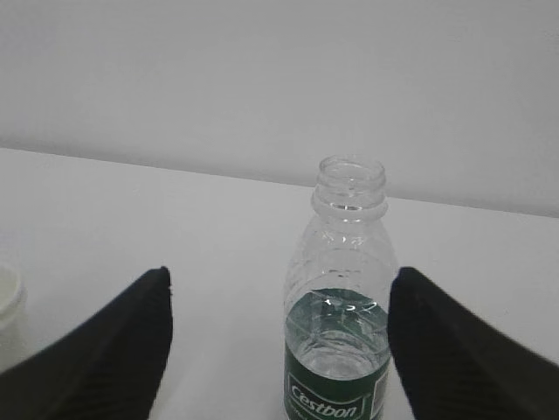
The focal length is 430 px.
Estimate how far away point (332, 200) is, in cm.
17.8
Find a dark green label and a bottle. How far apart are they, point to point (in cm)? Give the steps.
Dark green label: pixel (313, 397), depth ≈ 21.0 cm
Bottle: pixel (342, 270), depth ≈ 19.1 cm
Difference across the image ≈ 6.6 cm
Depth difference = 21.0 - 19.1 = 1.9 cm
Straight-line distance = √(difference across the image² + depth difference²) = √(6.6² + 1.9²) = 6.9 cm
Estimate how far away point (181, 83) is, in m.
0.52
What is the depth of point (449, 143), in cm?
47.5
